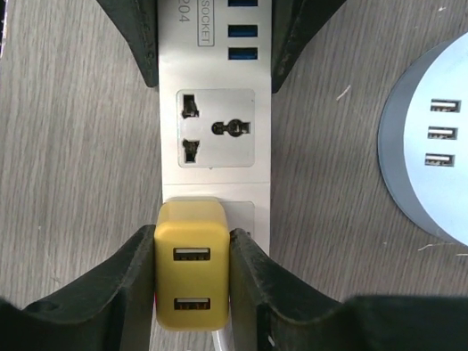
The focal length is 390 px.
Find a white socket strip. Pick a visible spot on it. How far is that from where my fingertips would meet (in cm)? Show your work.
Where the fingertips would meet: at (190, 235), depth ≈ 14.9 cm
White socket strip: at (215, 2), depth ≈ 16.0 cm
Ahead = object depth − fingertip depth = 16.0 − 14.9 = 1.1 cm
Right of the fingertips ≈ 1.0 cm
Down from the fingertips ≈ -9.6 cm
Total distance = √(ahead² + right² + down²) = √(1.1² + 1.0² + (-9.6)²) = 9.7 cm
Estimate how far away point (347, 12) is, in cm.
18.9
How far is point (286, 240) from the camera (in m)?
0.21
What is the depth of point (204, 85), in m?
0.17
